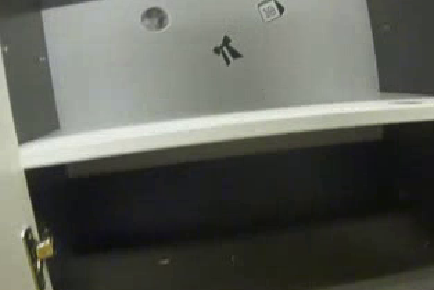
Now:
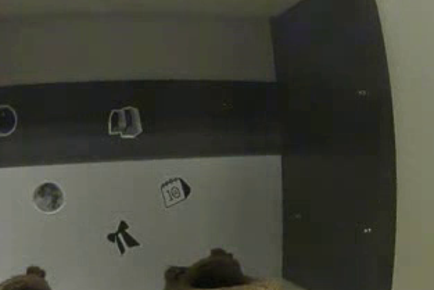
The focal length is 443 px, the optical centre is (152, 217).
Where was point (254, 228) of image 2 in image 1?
[346, 37]
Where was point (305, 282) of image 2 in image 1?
[398, 83]
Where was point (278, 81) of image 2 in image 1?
out of view
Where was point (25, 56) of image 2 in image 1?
out of view
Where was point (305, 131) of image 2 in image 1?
out of view
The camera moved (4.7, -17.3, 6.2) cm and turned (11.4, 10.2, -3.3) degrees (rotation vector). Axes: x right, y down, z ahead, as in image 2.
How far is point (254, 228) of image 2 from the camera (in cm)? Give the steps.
Match in image 1: (346, 37)
Lens distortion: too large to triangulate
Depth by eye: about 61.0 cm
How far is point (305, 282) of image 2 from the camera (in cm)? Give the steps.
Match in image 1: (398, 83)
Lens distortion: too large to triangulate
Depth by eye: about 53.7 cm
